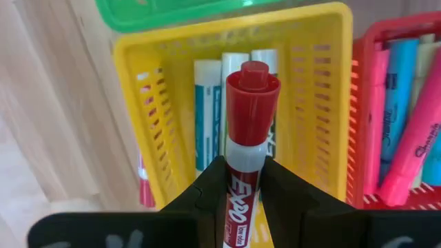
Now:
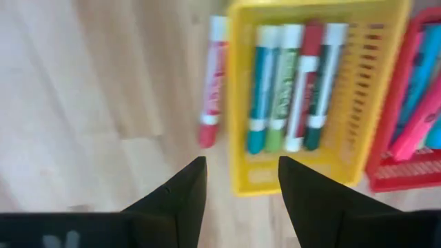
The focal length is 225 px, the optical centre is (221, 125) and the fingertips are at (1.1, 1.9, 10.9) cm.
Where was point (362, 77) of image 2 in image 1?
[320, 109]
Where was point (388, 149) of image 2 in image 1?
[377, 190]
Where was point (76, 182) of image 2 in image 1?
out of view
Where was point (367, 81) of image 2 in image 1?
[327, 114]
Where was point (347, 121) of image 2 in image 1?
[317, 164]
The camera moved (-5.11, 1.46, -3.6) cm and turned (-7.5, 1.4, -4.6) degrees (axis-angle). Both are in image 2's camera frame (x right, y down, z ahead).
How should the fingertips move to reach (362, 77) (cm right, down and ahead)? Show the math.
In image 1: (320, 109)
Lens distortion: small
With the camera's turn undone = (320, 109) rotated by (7.5, -1.4, 4.6) degrees = (317, 87)
Disparity in x = 317 − 362 = -45 px
Pixels from centre = 317 − 221 = 96 px
Depth = (focal length × move right − pixels from centre × move ahead) / disparity = (225 × (-5.11) − 96 × (-3.6)) / (-45) = (-1149.75 − (-345.6)) / (-45) = -804.15 / (-45) = 17.9 cm
Right of the camera ≈ 11.4 cm
Down from the camera ≈ -3.9 cm
Offset = (right, down, depth) − fingertips = (11.4, -3.9, 17.9) − (1.1, 1.9, 10.9) = (10.3, -5.8, 7.0) cm
Is that point where the fingertips would close? no
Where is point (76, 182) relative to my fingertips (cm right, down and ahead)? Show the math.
In image 1: out of view, so can't triangulate
Estimated depth ≈ 24.4 cm
Right of the camera ≈ -15.9 cm
Down from the camera ≈ 6.3 cm
Offset = (right, down, depth) − fingertips = (-15.9, 6.3, 24.4) − (1.1, 1.9, 10.9) = (-17.0, 4.4, 13.5) cm
Is that point where the fingertips would close? no
